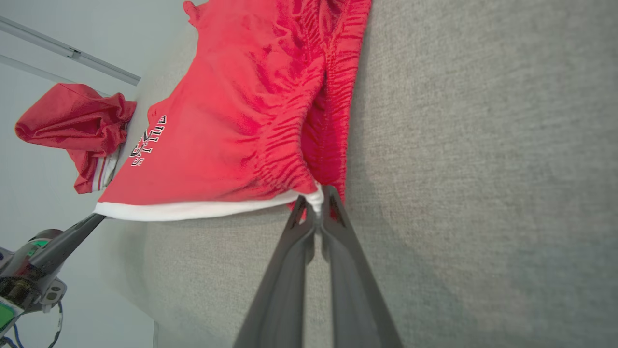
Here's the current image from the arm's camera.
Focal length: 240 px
From this vantage point, how far off is the spot at pixel (61, 127)? I need it in inches. Answer: About 15 inches
Between the spot at pixel (384, 117) and the spot at pixel (222, 254), what's the distance? I need it in inches. Answer: About 6 inches
Is it the spot at pixel (222, 254) or the spot at pixel (396, 284) that's farther from the camera? Answer: The spot at pixel (222, 254)
What is the distance between the camera and the spot at pixel (550, 248)? I need it in inches. Answer: About 3 inches
is the camera less than 7.9 inches away from the spot at pixel (545, 83)
Reply YES or NO. Answer: YES
Estimate the camera's range to the spot at pixel (384, 117). I need it in inches. Answer: About 5 inches
what's the real distance the spot at pixel (396, 284) to the spot at pixel (61, 127)
I need it in inches. Answer: About 22 inches
